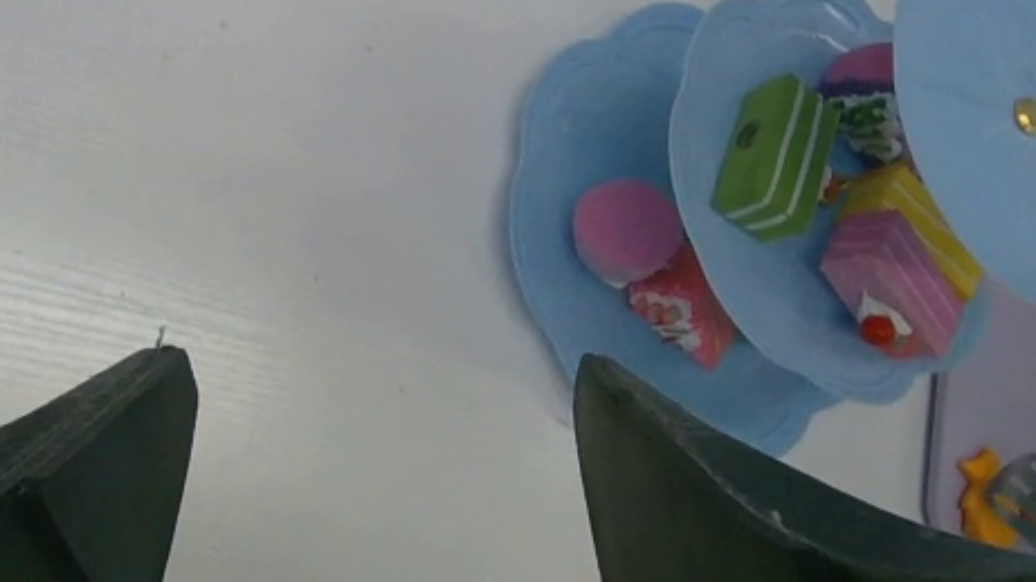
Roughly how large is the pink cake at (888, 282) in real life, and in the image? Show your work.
True size: about 7.3 cm
Edges: (845, 216), (938, 356)
Apparent size = sqrt((938 - 845)^2 + (356 - 216)^2) = 168 px
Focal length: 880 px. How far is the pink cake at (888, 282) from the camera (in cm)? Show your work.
Distance = focal length * true size / apparent size = 880 * 7.3 / 168 = 38.2 cm
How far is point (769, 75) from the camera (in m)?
0.419
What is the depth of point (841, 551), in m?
0.068
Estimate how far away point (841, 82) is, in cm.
40.8
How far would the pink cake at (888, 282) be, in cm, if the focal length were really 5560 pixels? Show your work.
Distance = focal length * true size / apparent size = 5560 * 7.3 / 168 = 241.6 cm
